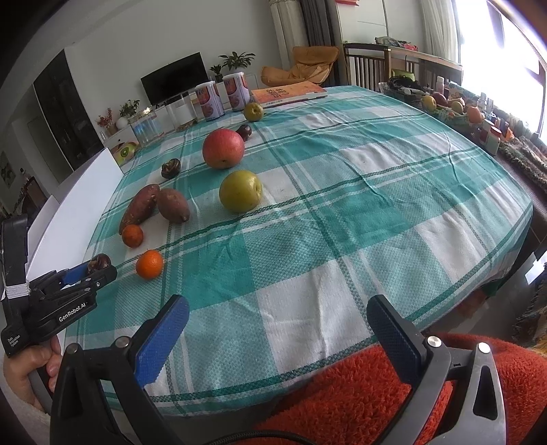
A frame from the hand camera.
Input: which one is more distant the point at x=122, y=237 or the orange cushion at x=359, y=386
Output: point at x=122, y=237
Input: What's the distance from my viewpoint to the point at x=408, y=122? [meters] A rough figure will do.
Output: 0.35
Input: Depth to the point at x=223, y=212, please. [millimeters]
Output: 251
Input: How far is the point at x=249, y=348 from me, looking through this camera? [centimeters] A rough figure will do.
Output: 15
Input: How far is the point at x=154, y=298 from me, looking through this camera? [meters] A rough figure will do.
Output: 0.19
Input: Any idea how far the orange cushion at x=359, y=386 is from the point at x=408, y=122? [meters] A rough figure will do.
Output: 0.49
